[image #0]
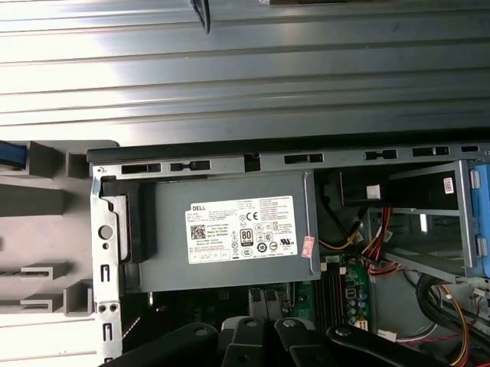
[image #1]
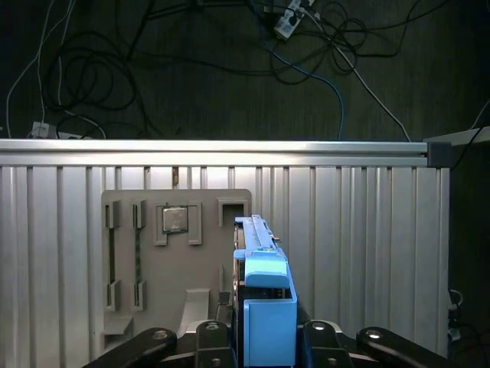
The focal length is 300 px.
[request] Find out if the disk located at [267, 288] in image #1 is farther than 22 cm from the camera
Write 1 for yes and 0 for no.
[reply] 0
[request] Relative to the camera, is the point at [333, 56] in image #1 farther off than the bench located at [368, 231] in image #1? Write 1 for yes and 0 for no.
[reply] 1
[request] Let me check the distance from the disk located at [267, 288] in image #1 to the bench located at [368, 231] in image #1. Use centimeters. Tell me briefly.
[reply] Around 37.8 cm.
